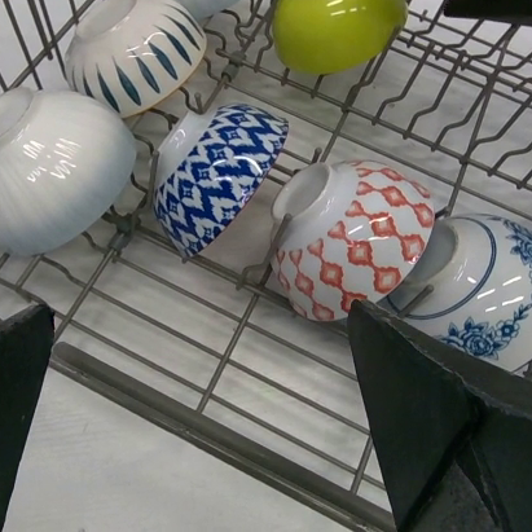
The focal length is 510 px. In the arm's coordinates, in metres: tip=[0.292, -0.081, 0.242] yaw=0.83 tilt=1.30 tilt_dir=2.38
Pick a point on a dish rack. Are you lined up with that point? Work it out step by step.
Dish rack: pixel (211, 328)
Going straight down, the gripper lands at: (194, 403)
Offset right in the image ≈ 0.011 m
Offset up in the image ≈ 0.051 m
Image right, in the arm's axes = (cos(yaw), sin(yaw)) = (cos(0.83), sin(0.83)) = (0.675, 0.738)
Image up, in the arm's axes = (-sin(yaw), cos(yaw)) = (-0.738, 0.675)
Move = offset right × image right + offset up × image up = 0.011 × (0.675, 0.738) + 0.051 × (-0.738, 0.675) = (-0.030, 0.043) m
New position = tip + move = (0.292, -0.081) + (-0.030, 0.043) = (0.262, -0.038) m
Distance to move = √((-0.030)² + 0.043²) = 0.052 m
Lined up (within 0.02 m)? 0.052 ≥ 0.02, so no
